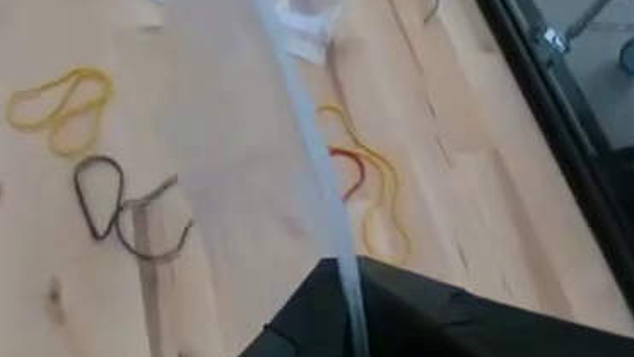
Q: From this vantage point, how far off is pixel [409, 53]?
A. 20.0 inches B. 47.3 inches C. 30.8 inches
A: A
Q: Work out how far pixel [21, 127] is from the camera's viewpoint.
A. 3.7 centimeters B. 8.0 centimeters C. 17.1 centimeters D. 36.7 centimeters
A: D
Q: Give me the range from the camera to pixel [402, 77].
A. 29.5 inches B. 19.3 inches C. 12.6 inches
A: B
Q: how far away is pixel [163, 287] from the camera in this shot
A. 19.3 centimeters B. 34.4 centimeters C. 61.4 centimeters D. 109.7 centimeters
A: B
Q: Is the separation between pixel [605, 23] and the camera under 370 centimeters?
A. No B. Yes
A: B
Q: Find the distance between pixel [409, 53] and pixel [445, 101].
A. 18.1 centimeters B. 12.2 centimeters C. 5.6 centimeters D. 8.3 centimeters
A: C
